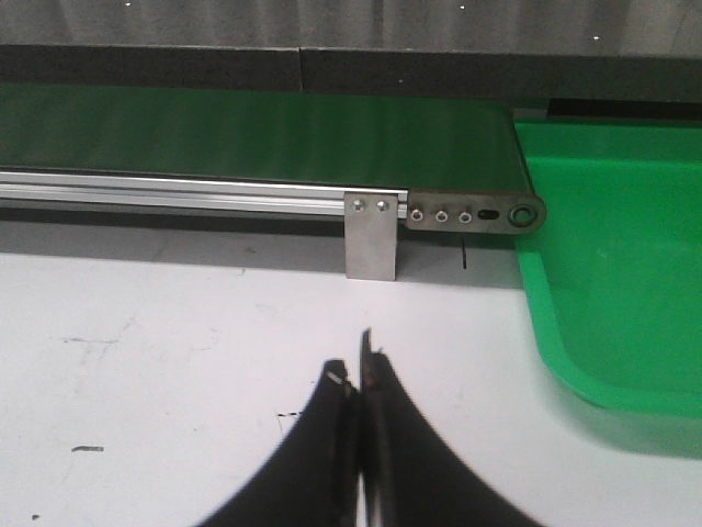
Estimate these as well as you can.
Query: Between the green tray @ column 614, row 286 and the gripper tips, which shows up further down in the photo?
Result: The gripper tips.
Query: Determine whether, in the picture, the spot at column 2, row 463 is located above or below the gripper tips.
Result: Below.
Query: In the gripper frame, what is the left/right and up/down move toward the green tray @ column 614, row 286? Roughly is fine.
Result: Right by 17 centimetres; down by 8 centimetres.
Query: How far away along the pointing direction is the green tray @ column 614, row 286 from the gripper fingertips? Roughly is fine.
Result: ~23 centimetres.
